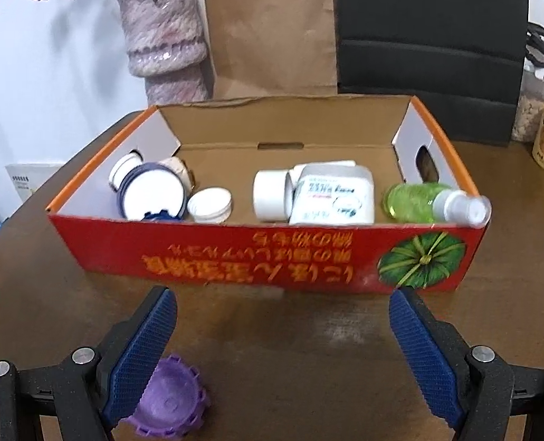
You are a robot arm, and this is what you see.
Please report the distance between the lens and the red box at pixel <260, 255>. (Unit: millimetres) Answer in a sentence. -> I'd say 206 mm.
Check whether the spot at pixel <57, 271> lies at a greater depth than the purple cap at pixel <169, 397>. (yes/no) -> yes
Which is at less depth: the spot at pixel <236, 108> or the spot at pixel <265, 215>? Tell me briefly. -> The spot at pixel <265, 215>, it seems.
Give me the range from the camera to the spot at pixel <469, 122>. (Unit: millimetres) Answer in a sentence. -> The camera is 366 mm from the spot at pixel <469, 122>.
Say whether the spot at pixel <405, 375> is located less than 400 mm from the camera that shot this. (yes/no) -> yes
